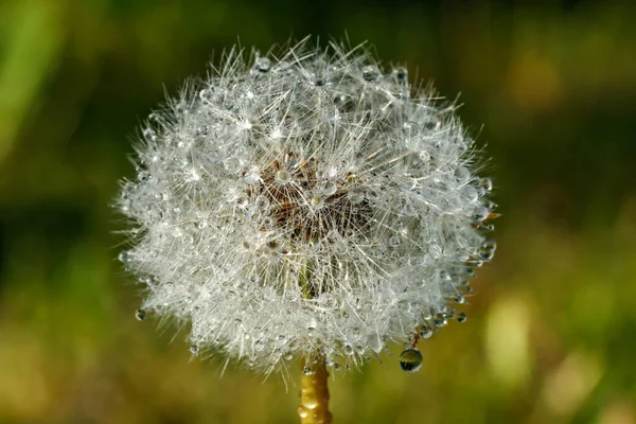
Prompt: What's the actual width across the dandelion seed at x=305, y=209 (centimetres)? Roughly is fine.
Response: 4 centimetres.

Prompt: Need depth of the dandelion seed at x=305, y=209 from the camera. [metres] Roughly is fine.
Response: 0.11 metres.

